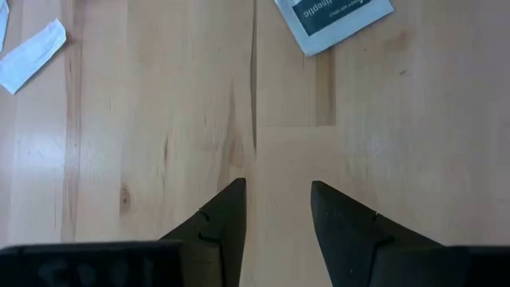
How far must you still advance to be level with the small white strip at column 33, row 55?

9.3 centimeters.

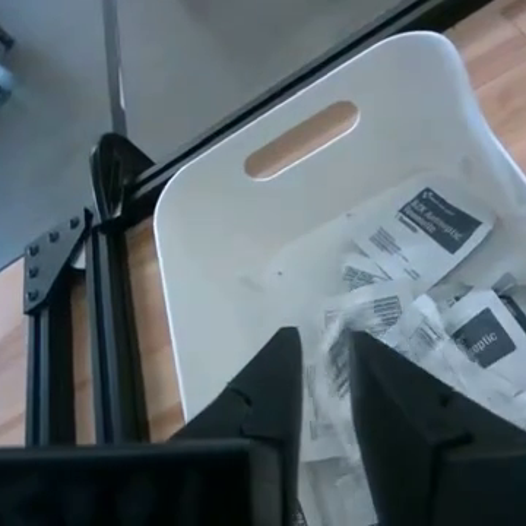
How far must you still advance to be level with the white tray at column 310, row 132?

12.8 centimeters.

